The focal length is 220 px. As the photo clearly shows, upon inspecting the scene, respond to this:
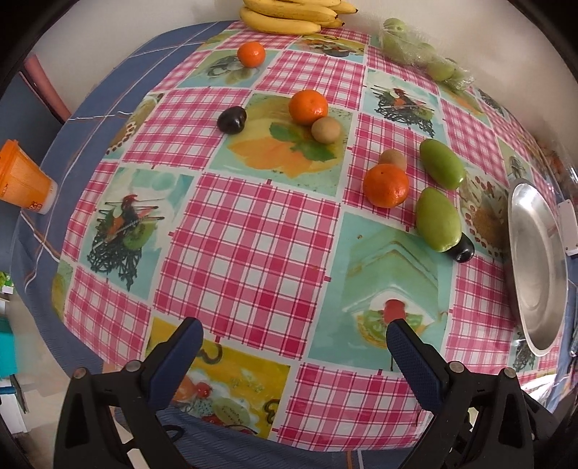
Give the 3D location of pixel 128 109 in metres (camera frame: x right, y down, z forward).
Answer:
(-0.241, -0.212, 0.204)

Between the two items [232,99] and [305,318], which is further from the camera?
[232,99]

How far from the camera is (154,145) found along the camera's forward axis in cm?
18.5

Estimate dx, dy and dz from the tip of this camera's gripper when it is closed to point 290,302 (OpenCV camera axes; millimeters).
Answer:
(-1, -1, 23)

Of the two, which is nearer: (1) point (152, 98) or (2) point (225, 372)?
(2) point (225, 372)

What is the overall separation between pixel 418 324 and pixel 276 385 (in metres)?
0.119

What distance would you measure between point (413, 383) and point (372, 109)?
0.260m

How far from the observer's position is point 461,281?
6.35 inches

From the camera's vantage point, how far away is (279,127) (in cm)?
19.1

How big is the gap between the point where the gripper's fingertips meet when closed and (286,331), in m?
0.027

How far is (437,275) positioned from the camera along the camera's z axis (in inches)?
6.36

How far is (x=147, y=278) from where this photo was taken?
153 mm

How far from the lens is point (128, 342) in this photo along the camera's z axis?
139 millimetres

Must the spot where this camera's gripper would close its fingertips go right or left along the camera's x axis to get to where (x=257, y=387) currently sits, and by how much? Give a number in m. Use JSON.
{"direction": "left", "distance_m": 0.025}

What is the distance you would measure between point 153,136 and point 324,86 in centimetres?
20.8

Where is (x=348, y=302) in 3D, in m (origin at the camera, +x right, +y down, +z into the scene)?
(0.040, 0.035, 0.155)

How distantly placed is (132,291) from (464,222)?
0.318m

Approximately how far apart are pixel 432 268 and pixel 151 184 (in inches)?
10.55

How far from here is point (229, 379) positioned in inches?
5.43

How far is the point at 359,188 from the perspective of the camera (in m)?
0.177

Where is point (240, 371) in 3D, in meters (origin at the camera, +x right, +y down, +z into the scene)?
(-0.037, 0.084, 0.140)

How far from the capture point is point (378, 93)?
0.212 metres

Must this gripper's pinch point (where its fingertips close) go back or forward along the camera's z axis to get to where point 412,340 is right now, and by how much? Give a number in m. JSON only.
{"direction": "back", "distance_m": 0.048}

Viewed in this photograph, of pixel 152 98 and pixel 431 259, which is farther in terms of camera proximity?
pixel 152 98

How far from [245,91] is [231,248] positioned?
0.626 feet
